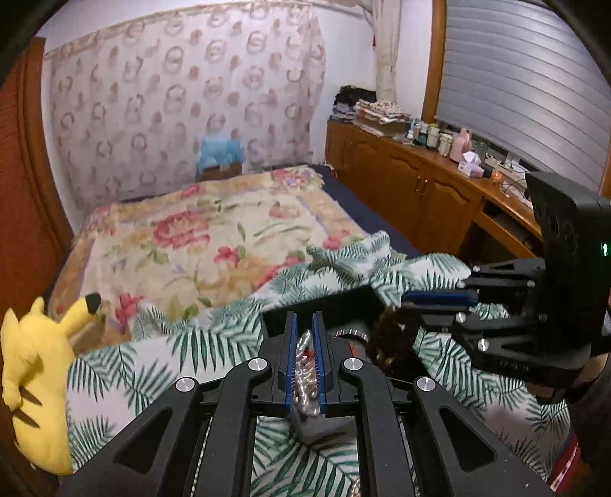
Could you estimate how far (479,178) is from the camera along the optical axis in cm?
102.3

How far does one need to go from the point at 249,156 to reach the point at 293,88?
27.47 inches

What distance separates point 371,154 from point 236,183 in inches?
39.71

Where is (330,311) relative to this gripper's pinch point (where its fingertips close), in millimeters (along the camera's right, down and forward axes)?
(28, 22, 124)

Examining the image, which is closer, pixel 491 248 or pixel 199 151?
pixel 491 248

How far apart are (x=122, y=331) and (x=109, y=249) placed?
46.8cm

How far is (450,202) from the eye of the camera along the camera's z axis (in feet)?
3.598

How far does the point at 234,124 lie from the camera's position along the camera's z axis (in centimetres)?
159.3

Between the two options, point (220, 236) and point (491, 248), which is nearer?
point (220, 236)

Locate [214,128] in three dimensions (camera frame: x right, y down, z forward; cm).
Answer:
(-72.0, -104.2, 154.3)

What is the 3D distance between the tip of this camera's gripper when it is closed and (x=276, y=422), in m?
0.140

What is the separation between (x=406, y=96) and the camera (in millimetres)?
1476

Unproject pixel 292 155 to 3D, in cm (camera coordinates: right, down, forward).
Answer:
(-11.2, -93.0, 193.0)

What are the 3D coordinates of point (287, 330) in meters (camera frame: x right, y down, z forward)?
(-0.008, 0.033, 0.106)

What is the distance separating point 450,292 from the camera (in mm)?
150

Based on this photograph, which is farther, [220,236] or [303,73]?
[303,73]

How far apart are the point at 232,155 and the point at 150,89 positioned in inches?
35.39

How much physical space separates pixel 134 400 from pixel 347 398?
0.257 meters

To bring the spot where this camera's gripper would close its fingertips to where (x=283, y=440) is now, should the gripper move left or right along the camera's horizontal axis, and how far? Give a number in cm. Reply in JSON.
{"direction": "left", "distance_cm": 2.1}

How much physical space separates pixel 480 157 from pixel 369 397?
1651 millimetres

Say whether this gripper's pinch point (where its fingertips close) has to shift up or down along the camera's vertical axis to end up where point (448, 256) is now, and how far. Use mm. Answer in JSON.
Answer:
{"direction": "up", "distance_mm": 42}

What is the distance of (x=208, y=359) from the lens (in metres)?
0.232

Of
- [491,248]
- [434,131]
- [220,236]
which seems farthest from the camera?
[434,131]

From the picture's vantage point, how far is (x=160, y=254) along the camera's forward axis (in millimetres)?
756

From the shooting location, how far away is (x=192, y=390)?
61 mm

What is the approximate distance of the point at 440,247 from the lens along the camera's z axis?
49.27 inches

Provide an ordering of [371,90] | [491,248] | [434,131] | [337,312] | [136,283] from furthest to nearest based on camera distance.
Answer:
[371,90] → [434,131] → [491,248] → [136,283] → [337,312]
